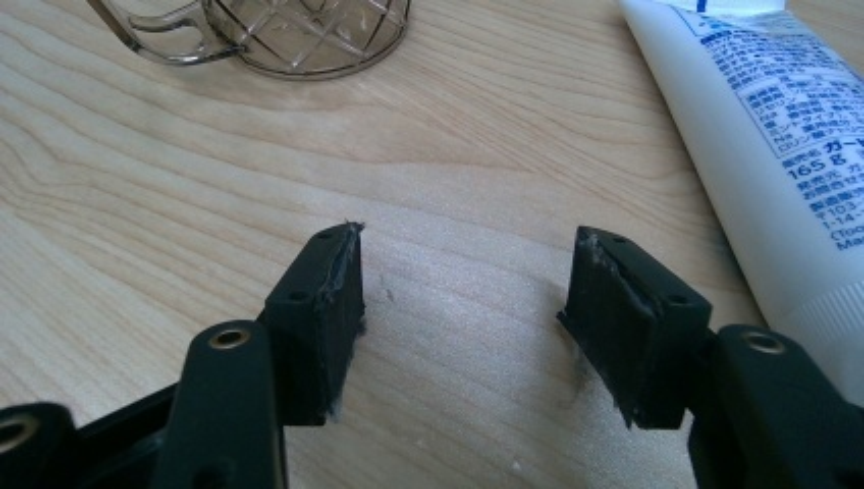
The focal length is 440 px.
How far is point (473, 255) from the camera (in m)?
0.116
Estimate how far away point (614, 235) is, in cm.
8.9
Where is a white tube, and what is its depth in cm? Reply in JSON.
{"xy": [763, 92], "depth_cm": 10.5}
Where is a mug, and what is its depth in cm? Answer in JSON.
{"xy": [300, 39], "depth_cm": 13.6}
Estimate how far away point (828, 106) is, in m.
0.097
